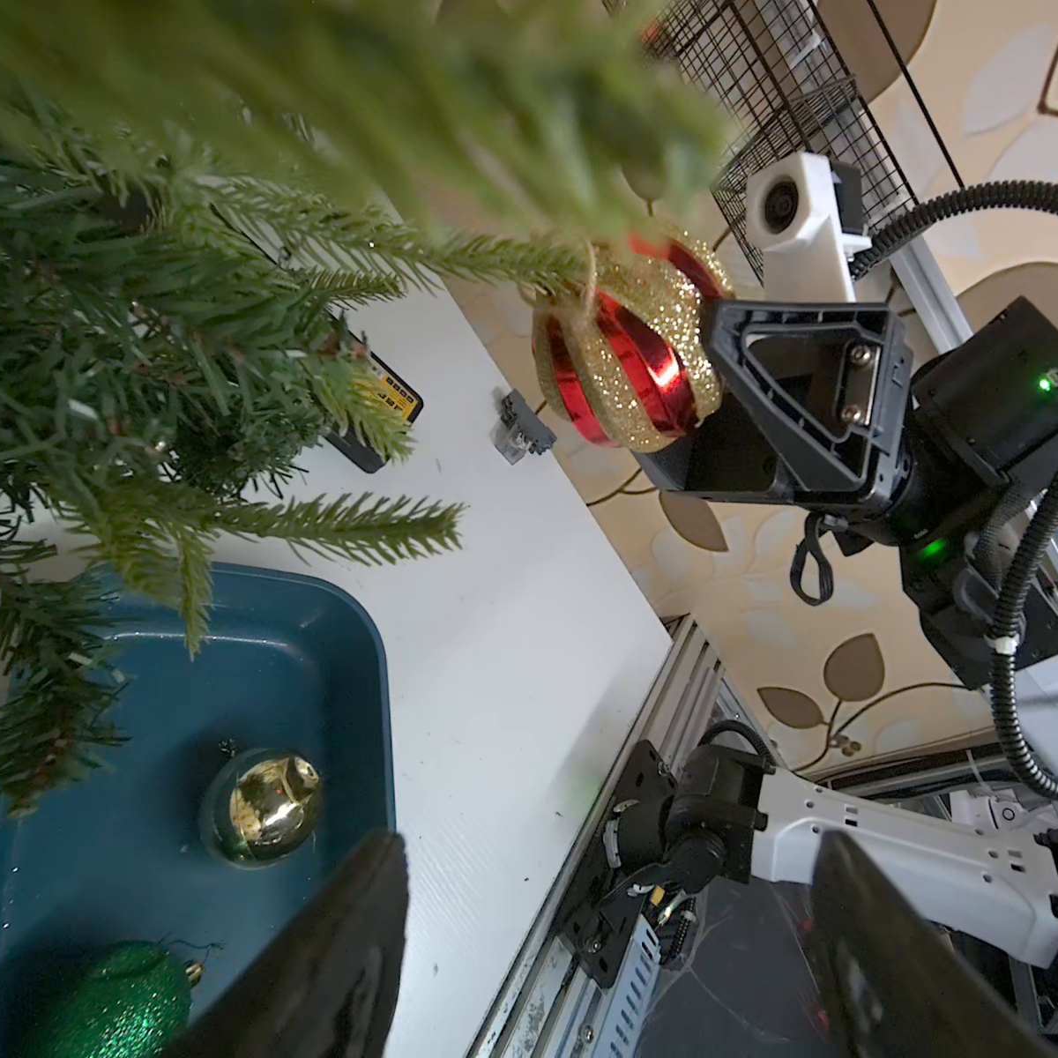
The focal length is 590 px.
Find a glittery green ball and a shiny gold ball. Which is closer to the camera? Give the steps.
Glittery green ball: pixel (122, 1008), depth ~ 23.5 cm
Shiny gold ball: pixel (257, 817), depth ~ 30.2 cm
Compare the depths: 23.5 < 30.2
Closer to the camera: glittery green ball
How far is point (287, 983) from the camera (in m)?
0.064
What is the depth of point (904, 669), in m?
0.705
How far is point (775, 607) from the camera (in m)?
0.740
